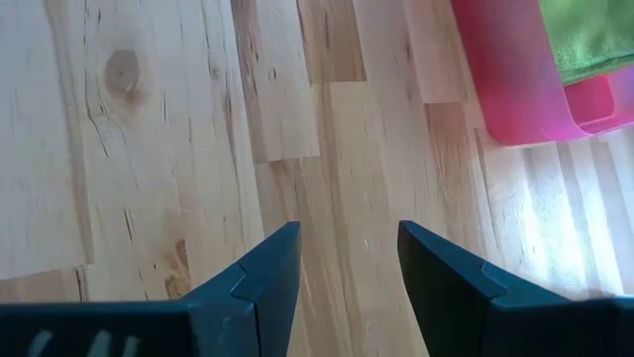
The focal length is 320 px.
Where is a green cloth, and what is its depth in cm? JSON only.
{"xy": [588, 24], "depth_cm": 27.7}
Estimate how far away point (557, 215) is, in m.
0.275
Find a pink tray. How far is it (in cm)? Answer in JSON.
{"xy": [538, 112], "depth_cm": 23.0}
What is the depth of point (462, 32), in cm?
26.4
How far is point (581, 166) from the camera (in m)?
0.293
